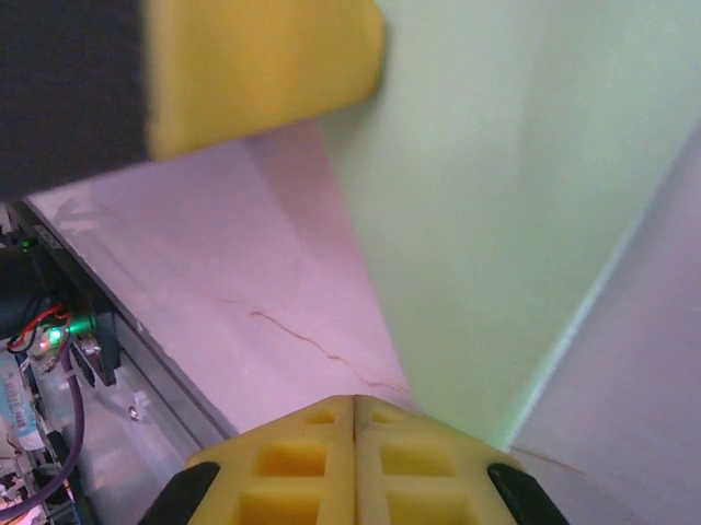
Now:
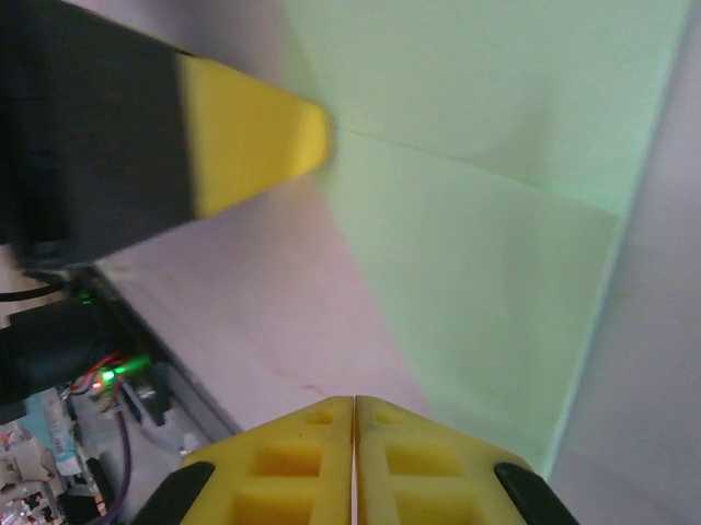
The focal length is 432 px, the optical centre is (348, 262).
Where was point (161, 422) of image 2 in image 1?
[110, 382]
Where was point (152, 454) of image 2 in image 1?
[106, 419]
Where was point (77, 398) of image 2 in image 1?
[37, 369]
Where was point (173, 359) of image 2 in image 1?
[117, 306]
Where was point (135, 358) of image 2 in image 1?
[80, 312]
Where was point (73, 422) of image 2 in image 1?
[36, 395]
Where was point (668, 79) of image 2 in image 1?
out of view
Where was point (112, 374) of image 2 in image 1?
[59, 333]
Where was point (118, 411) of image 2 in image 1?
[72, 376]
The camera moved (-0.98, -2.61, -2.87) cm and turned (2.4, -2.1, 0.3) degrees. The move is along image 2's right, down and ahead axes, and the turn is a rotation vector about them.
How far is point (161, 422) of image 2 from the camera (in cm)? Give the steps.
Same point in image 1: (110, 382)
Lens distortion: small
Without the rotation = (110, 382) rotated by (-2.4, 2.1, -0.3) degrees = (128, 400)
Parallax in x = 128 - 161 = -33 px
Pixels from centre = 128 - 348 = -220 px
Depth = (focal length × move right - pixels from centre × move ahead) / parallax = (432 × (-0.98) - (-220) × (-2.87)) / (-33) = (-423.36 - 631.4) / (-33) = -1054.76 / (-33) = 32.0 cm
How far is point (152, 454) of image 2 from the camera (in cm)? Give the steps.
Same point in image 1: (106, 419)
Lens distortion: small
Without the rotation = (106, 419) rotated by (-2.4, 2.1, -0.3) degrees = (124, 438)
Parallax in x = 124 - 152 = -28 px
Pixels from centre = 124 - 348 = -224 px
Depth = (focal length × move right - pixels from centre × move ahead) / parallax = (432 × (-0.98) - (-224) × (-2.87)) / (-28) = (-423.36 - 642.88) / (-28) = -1066.24 / (-28) = 38.1 cm
